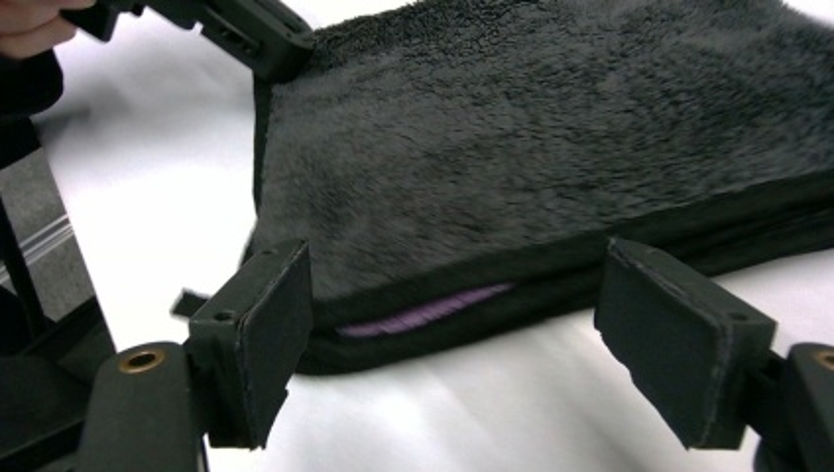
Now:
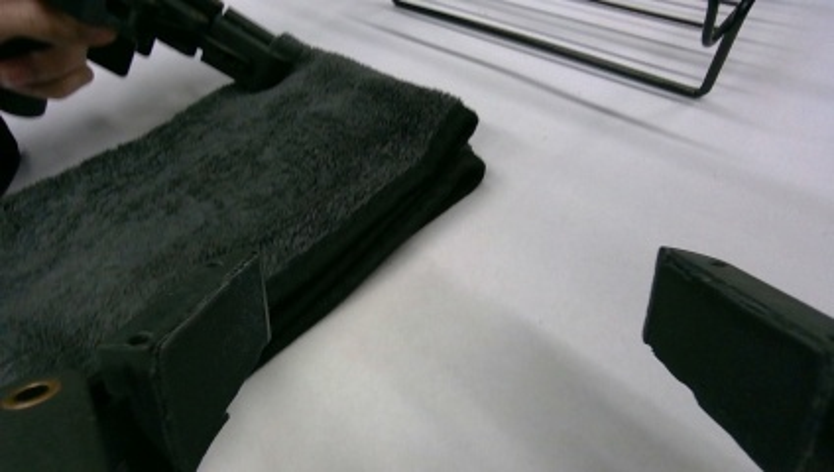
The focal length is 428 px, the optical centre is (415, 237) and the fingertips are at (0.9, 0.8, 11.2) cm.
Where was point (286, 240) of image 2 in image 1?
[612, 195]
